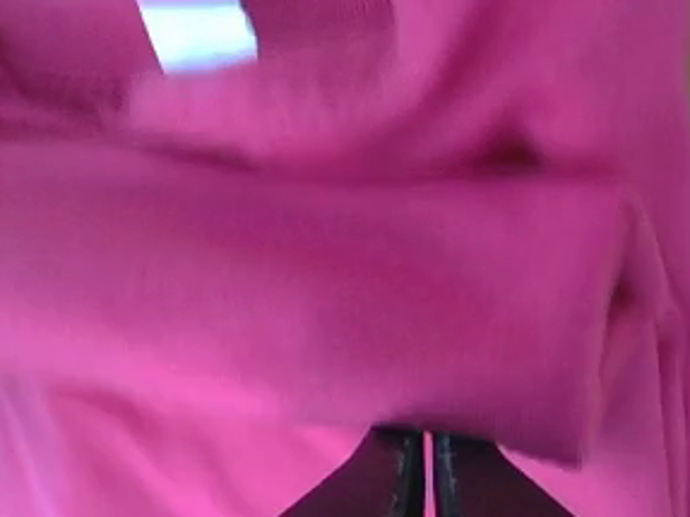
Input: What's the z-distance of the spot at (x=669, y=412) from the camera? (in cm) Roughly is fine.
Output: Maybe 14 cm.
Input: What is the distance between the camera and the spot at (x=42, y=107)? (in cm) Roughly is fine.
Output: I'd say 19 cm.
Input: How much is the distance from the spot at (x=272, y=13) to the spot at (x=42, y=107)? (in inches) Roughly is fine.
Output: Around 2 in.
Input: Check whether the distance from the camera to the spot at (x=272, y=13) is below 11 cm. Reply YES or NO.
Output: NO
